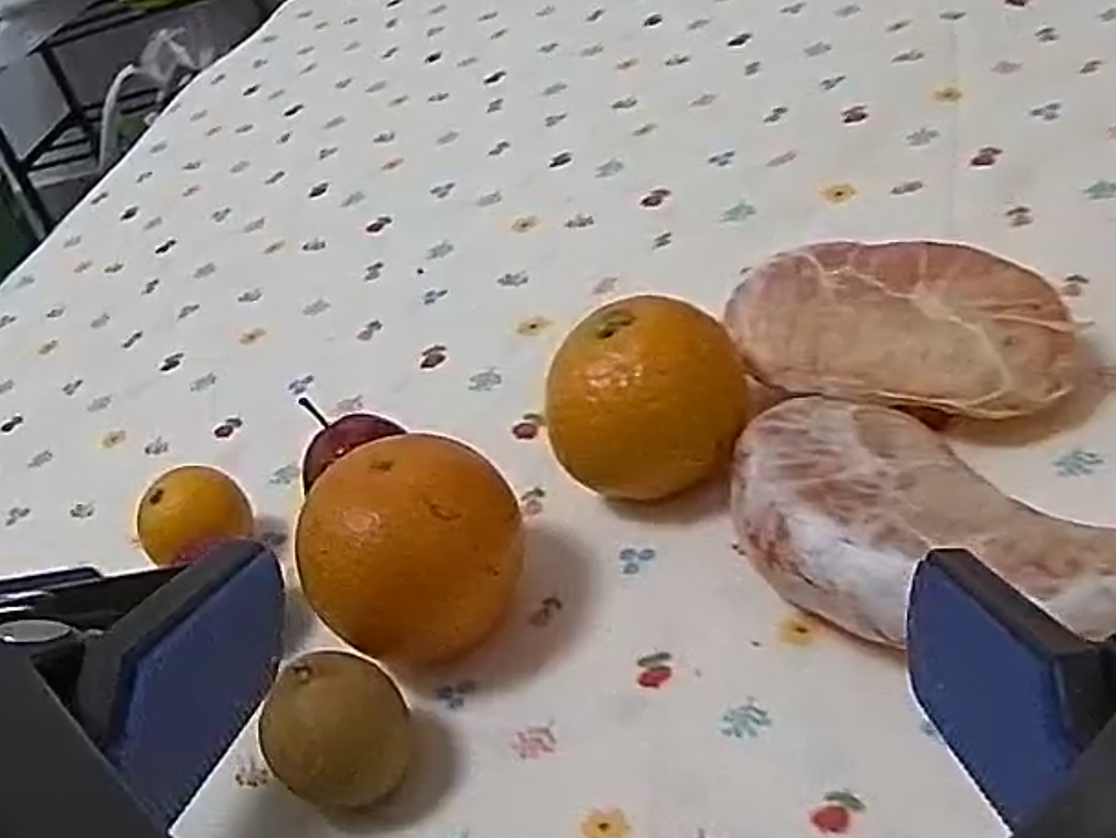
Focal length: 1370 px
From the lens, the small orange fruit @ (647,382) is about 25 centimeters away.
The soft peeled segment @ (964,330) is at a depth of 25 centimeters.
The Euclidean distance from the soft peeled segment @ (964,330) to the small orange fruit @ (647,382) measures 6 centimeters.
The small orange fruit @ (647,382) is roughly 4 centimeters across.
